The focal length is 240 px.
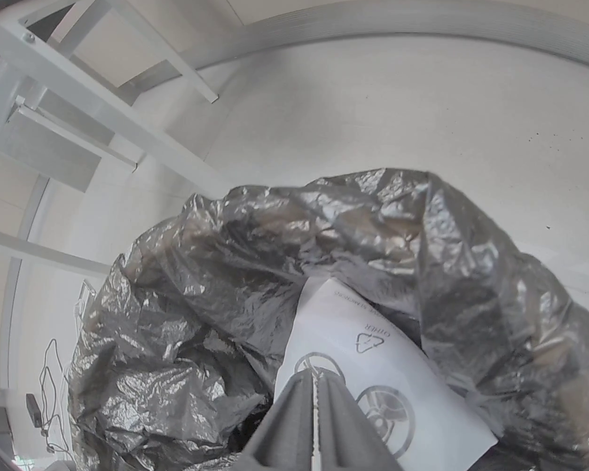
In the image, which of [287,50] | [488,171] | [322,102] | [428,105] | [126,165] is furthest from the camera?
[126,165]

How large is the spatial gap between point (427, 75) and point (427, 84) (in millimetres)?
25

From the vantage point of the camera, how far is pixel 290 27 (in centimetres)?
48.4

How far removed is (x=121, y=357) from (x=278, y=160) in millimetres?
382

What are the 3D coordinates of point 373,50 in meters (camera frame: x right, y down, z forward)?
(0.157, -0.381, 0.414)

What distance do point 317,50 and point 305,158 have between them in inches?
12.43

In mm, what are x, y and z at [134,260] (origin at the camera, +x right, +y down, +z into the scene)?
(-63, 9, 87)

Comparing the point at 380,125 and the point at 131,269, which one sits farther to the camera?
the point at 380,125

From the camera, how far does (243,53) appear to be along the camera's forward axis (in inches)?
23.97

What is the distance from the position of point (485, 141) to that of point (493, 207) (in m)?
0.10

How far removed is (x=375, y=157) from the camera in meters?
0.34

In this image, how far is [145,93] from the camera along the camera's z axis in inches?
35.50

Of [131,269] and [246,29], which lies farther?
[246,29]

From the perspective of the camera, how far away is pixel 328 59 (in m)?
0.46

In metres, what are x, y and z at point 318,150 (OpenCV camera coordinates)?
(0.039, -0.139, 0.388)

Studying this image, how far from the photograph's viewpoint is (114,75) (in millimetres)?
779

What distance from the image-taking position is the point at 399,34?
0.40 metres

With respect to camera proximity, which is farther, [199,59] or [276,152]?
[199,59]

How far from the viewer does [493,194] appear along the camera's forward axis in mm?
253

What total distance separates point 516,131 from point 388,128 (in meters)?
0.20

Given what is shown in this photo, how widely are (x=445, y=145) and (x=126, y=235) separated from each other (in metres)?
0.72

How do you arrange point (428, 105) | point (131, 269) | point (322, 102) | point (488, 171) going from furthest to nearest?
point (322, 102), point (428, 105), point (488, 171), point (131, 269)

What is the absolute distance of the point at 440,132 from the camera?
308 mm
